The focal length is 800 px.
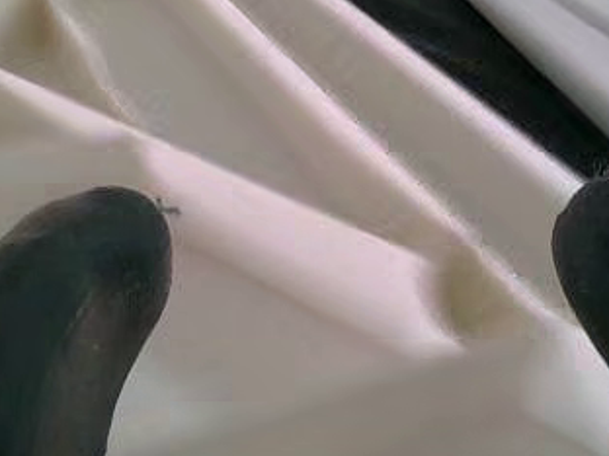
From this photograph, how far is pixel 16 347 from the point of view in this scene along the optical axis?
6.4cm

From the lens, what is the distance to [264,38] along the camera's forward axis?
1.137 feet

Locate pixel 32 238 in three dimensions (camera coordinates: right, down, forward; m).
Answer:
(-0.027, 0.001, 0.079)

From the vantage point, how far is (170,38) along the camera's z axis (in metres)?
0.352

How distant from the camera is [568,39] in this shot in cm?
39.1

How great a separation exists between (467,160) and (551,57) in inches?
5.59

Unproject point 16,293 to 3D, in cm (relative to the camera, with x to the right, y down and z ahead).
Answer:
(-2.5, 0.6, 6.9)

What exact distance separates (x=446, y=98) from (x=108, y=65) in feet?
0.456

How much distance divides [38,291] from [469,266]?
0.166 metres

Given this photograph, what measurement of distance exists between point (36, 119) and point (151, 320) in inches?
7.43

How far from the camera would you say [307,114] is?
0.294 m

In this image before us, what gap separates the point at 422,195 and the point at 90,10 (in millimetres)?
202

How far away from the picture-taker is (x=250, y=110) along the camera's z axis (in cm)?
30.1

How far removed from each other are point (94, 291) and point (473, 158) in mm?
207

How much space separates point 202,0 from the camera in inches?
14.61

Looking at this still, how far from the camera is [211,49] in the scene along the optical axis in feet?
1.125

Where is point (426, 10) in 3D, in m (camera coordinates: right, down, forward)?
(0.071, -0.128, 0.453)

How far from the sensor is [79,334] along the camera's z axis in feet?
0.239
